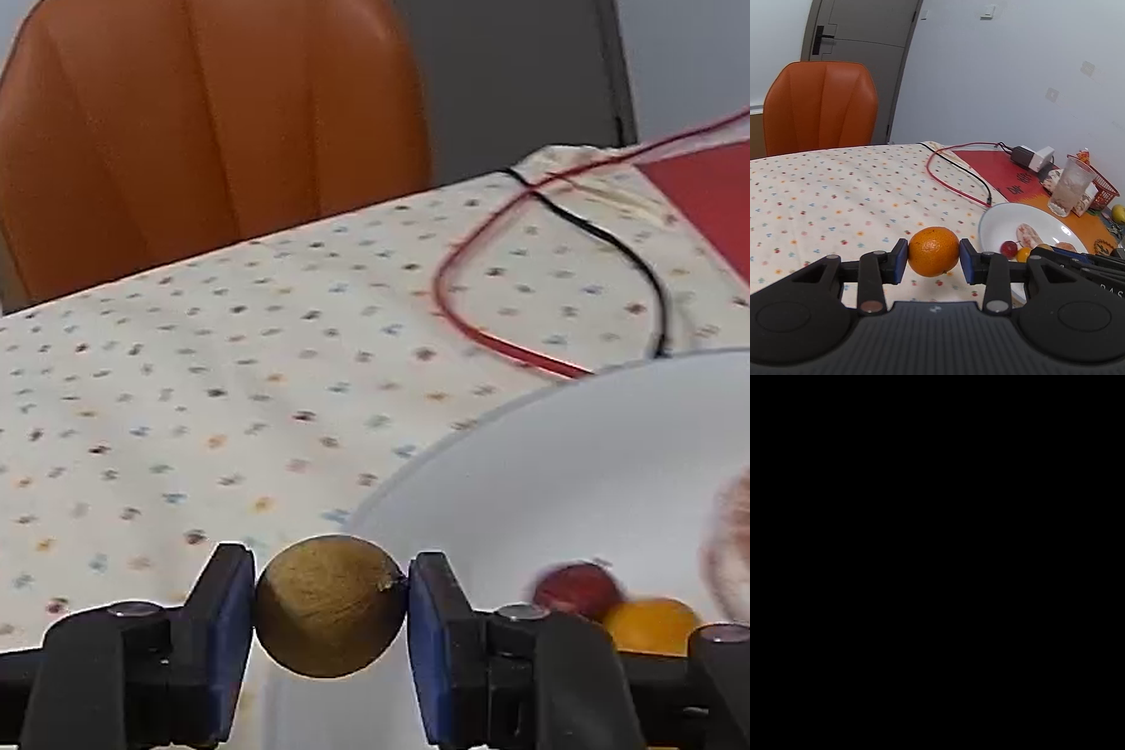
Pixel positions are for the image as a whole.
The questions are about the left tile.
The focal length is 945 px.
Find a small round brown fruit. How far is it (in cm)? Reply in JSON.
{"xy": [327, 607], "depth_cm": 12.6}
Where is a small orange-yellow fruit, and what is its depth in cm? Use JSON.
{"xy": [648, 623], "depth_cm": 20.0}
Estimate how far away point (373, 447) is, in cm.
34.1
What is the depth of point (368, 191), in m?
0.94
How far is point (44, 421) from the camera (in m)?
0.42
